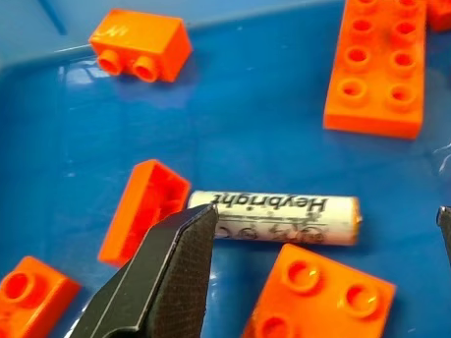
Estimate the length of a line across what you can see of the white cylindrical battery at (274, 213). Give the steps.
Actual size ~ 1.4 cm
Opposite edges: (273, 240), (275, 193)
Apparent size = sqrt((275 - 273)**2 + (240 - 193)**2) = 47 px
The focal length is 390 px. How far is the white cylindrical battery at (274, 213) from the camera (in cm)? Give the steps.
Depth = focal length * actual size / apparent size = 390 * 1.4 / 47 = 11.6 cm
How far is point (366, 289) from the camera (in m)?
0.098
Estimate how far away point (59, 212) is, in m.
0.130
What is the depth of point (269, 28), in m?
0.167
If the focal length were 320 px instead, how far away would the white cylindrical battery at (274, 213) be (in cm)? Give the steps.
Depth = focal length * actual size / apparent size = 320 * 1.4 / 47 = 9.5 cm
